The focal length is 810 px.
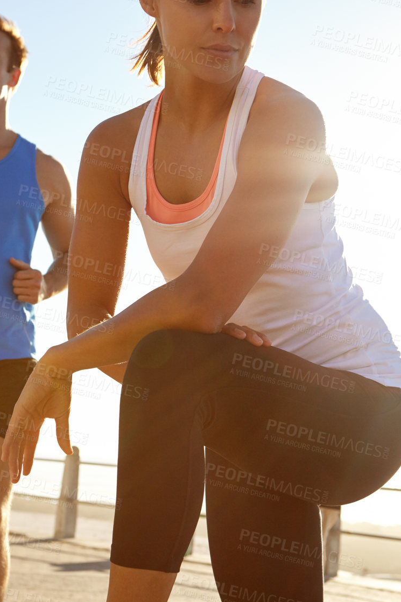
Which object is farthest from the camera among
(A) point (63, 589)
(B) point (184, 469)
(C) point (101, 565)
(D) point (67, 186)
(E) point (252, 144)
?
(C) point (101, 565)

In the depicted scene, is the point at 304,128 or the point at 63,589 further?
the point at 63,589

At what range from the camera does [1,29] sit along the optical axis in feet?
11.1

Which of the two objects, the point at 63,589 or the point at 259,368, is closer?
the point at 259,368

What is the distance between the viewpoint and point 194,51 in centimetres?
177

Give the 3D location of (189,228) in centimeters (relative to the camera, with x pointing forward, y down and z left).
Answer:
(167, -15, 2)

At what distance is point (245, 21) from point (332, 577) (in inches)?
324

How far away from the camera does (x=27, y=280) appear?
304cm

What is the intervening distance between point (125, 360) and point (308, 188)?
51 cm

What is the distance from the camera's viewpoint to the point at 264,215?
1536mm

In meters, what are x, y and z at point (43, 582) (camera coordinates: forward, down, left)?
(6.38, 2.24, 1.25)

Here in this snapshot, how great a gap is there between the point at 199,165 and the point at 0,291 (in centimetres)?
153

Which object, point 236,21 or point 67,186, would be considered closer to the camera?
point 236,21

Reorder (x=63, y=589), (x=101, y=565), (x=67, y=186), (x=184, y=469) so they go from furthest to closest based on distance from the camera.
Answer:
(x=101, y=565), (x=63, y=589), (x=67, y=186), (x=184, y=469)

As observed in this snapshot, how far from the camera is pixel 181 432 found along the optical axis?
1341 mm

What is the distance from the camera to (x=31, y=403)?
1575 millimetres

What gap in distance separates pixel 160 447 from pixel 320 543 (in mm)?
555

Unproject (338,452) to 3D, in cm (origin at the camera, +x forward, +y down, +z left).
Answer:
(150, 28, -26)

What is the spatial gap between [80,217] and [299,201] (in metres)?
0.61

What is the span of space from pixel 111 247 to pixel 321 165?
22.1 inches

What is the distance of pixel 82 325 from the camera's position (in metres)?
1.89

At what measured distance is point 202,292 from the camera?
1.43 metres

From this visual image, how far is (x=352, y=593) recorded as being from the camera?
7612mm
